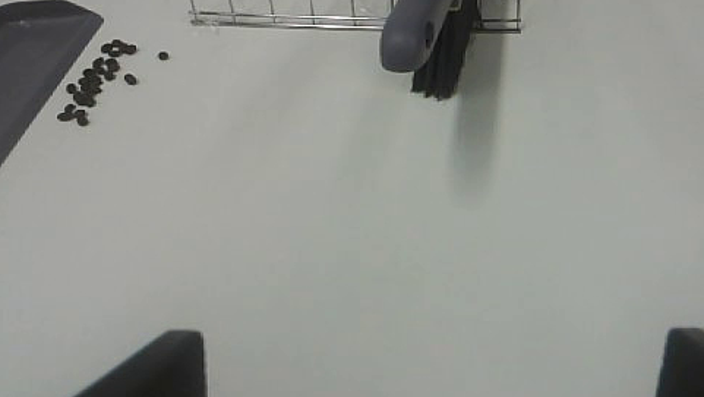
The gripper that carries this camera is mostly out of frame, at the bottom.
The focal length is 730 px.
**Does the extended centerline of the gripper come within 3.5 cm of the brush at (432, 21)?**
Yes

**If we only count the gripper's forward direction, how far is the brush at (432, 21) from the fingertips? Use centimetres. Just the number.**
33.4

